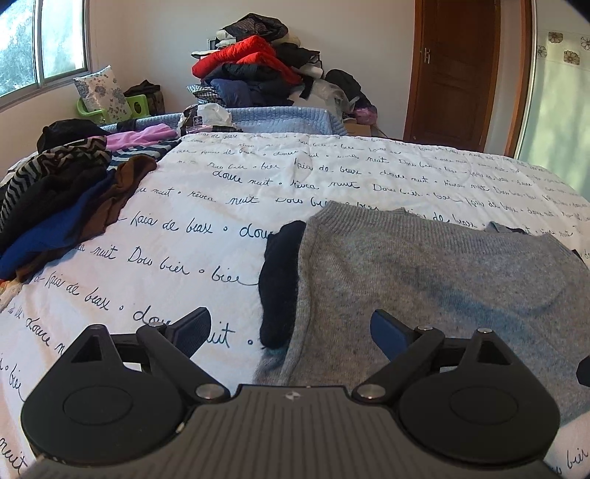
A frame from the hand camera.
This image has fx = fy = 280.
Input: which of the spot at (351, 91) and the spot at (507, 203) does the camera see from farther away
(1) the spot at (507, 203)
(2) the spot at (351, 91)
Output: (2)
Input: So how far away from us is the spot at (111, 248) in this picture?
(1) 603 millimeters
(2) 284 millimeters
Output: (2)
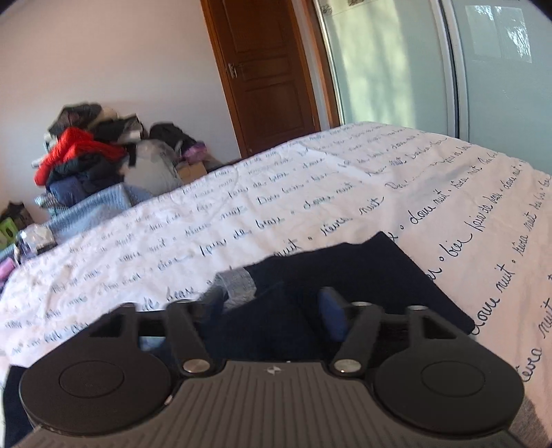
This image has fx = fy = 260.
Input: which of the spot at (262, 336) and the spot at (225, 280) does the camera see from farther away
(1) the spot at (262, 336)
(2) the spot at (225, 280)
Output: (2)
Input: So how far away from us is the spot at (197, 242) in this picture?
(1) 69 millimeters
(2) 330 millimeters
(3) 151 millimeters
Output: (2)
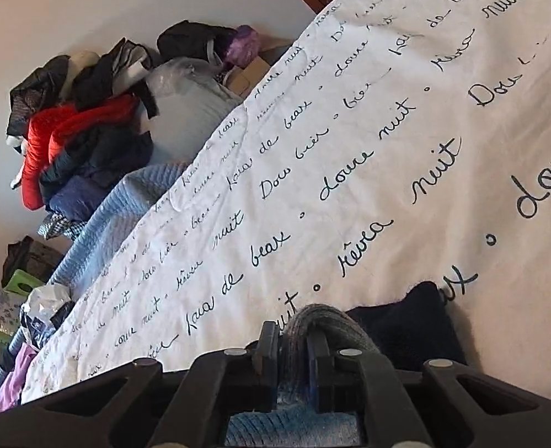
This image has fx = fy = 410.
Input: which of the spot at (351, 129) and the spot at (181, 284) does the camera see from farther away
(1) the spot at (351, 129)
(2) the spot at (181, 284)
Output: (2)
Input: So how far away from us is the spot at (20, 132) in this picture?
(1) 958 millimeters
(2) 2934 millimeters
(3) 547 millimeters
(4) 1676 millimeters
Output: (4)
